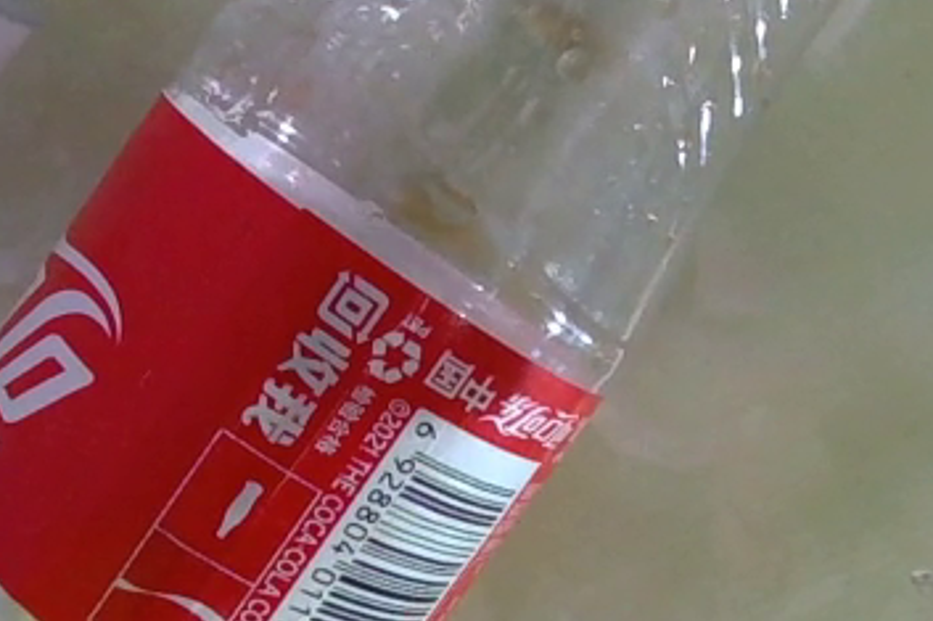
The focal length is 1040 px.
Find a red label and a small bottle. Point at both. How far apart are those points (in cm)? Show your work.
Red label: pixel (228, 450), depth ~ 9.3 cm
Small bottle: pixel (334, 318), depth ~ 9.4 cm
Difference in the image plane ~ 1.5 cm
Depth difference = 9.4 - 9.3 = 0.1 cm
Total distance = sqrt(difference in the image plane**2 + depth difference**2) = sqrt(1.5**2 + 0.1**2) = 1.5 cm
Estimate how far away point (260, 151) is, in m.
0.099
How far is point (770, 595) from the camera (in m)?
0.155
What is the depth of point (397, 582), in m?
0.103
